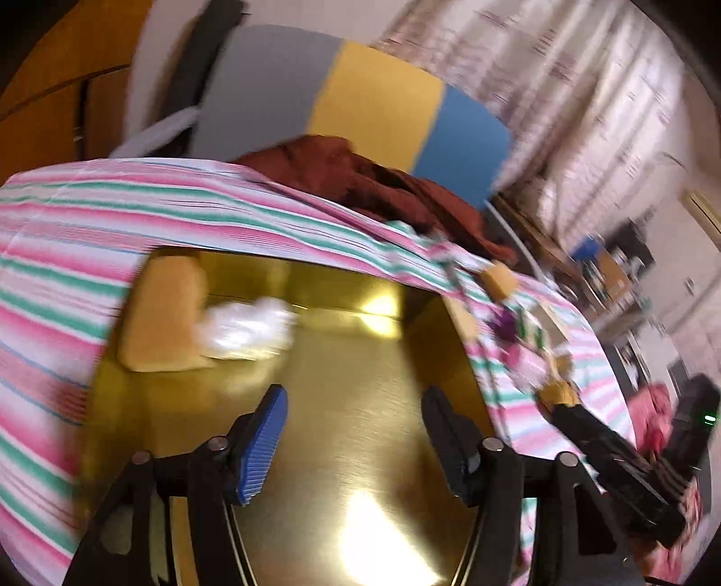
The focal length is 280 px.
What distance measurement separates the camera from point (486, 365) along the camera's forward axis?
0.306m

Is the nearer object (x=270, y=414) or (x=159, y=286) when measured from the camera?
(x=270, y=414)

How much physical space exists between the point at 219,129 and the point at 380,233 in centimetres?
71.0

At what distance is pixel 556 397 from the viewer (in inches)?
11.62

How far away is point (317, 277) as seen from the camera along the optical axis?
0.761 ft

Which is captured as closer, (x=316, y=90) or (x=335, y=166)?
(x=335, y=166)

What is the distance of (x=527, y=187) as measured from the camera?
1.087 m

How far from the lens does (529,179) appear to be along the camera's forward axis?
1065 mm

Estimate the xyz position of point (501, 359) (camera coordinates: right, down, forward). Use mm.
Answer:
(200, 60, 336)

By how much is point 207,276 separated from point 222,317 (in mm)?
54

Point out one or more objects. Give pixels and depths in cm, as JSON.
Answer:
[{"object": "yellow sponge", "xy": [157, 311], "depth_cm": 14.5}, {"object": "gold tray", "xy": [361, 450], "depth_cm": 18.9}, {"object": "crinkled plastic wad", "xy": [245, 328], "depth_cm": 18.0}]

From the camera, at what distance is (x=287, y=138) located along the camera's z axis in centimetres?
72.4

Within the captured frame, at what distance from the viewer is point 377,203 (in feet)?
1.640

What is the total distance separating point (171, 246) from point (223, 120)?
0.774 meters

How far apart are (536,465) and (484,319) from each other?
0.345 m

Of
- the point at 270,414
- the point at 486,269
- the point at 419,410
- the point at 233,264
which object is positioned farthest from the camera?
the point at 486,269

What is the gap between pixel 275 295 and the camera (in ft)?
0.770

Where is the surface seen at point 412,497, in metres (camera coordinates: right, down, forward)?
(0.045, 0.141, 0.176)
